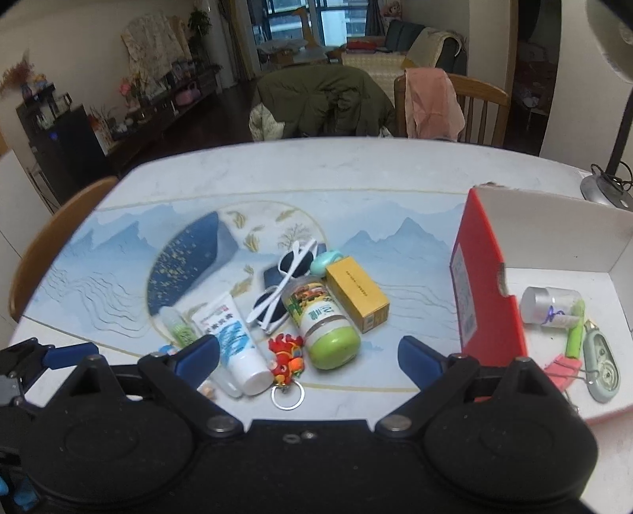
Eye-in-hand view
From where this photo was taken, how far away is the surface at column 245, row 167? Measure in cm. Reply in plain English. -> In camera coordinates, the surface at column 245, row 167 has a depth of 51.9 centimeters.
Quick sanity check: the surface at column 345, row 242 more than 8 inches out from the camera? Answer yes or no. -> Yes.
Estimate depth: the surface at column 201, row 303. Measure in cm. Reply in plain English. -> From the viewpoint of this photo, the surface at column 201, row 303 is 32.9 centimeters away.
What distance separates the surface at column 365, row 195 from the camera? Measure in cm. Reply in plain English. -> The distance from the camera to the surface at column 365, row 195 is 41.7 centimeters.
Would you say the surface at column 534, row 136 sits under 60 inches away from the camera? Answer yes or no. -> No.
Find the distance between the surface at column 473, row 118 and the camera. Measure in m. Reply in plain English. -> The distance from the camera to the surface at column 473, row 118 is 0.946 meters.
